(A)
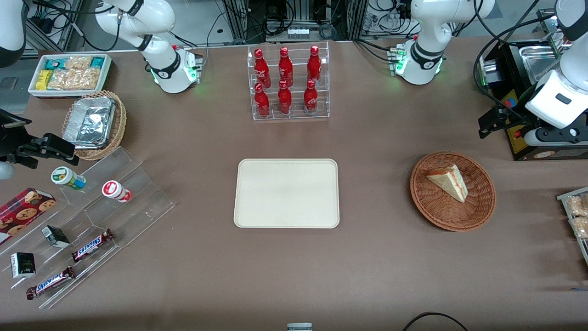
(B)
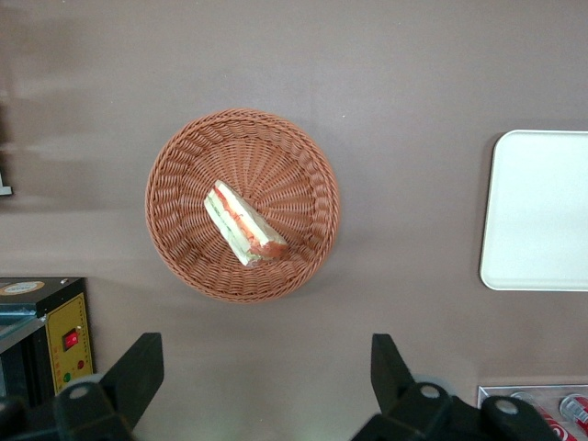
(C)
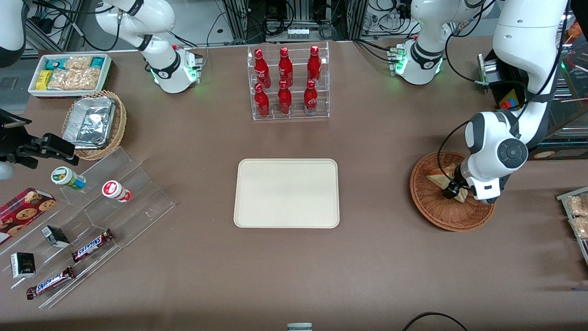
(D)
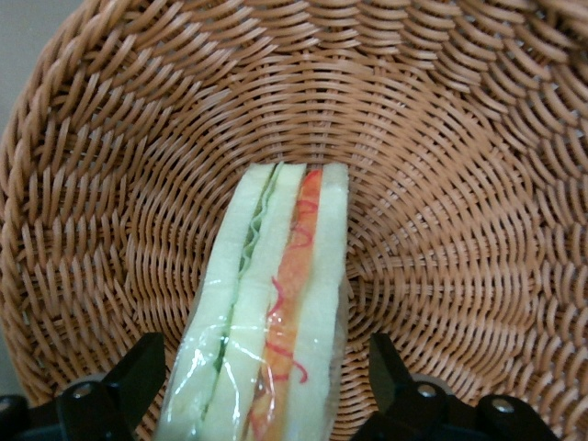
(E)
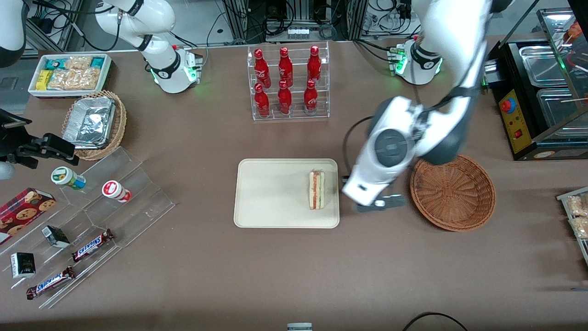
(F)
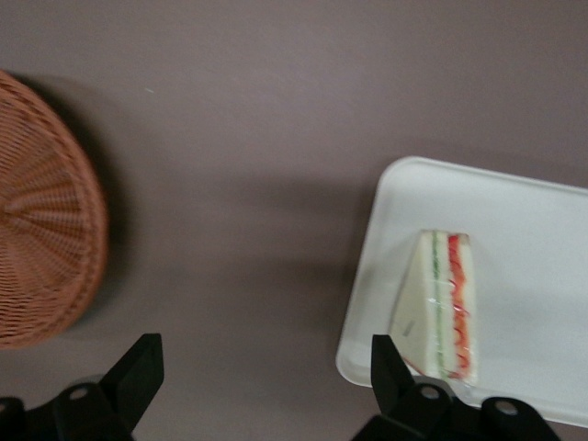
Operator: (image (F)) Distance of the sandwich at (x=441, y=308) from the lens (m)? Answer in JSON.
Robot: {"result_m": 0.320}
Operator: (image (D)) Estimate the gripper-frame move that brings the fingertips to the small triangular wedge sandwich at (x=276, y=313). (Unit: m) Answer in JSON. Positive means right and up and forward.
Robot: {"right_m": 0.005, "up_m": 0.030, "forward_m": -0.040}
